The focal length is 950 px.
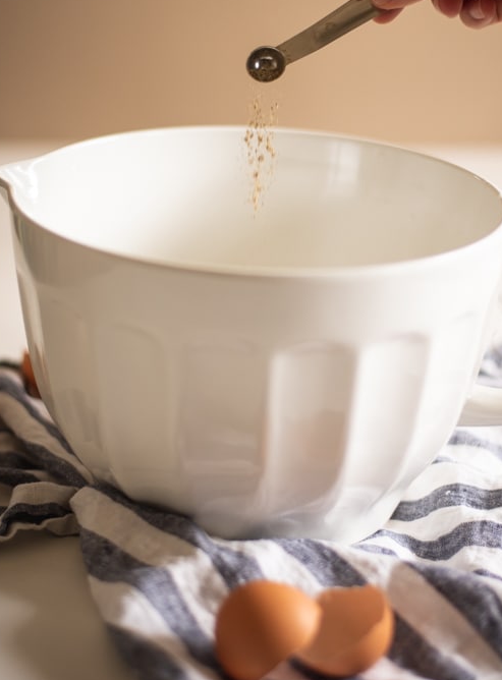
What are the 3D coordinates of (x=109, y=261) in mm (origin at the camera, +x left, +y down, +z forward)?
(66, -37, 445)

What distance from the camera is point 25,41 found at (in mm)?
1437

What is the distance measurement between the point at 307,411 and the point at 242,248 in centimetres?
30

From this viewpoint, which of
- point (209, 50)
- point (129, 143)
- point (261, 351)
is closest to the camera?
point (261, 351)

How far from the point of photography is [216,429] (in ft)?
1.53

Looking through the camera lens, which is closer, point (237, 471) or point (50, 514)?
point (237, 471)

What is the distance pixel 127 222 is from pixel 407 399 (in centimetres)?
29

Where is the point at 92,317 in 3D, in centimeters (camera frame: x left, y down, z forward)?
(8, -1, 47)

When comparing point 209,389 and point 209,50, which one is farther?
point 209,50

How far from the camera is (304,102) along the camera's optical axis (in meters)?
1.56

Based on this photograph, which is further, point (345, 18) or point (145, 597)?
point (345, 18)

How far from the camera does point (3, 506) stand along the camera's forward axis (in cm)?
59

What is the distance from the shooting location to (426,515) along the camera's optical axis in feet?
1.94

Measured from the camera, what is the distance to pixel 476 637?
1.56 ft

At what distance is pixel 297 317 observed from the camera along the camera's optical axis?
1.43 feet

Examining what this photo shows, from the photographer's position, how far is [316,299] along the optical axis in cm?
43

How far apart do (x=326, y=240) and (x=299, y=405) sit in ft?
0.91

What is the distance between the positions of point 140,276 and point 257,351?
6 centimetres

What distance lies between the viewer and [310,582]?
50cm

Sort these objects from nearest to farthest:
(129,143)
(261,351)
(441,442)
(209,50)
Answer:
(261,351), (441,442), (129,143), (209,50)

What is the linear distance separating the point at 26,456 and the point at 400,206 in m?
0.31

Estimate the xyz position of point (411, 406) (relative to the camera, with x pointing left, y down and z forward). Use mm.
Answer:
(-82, 34, 484)

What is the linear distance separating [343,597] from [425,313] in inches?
5.6
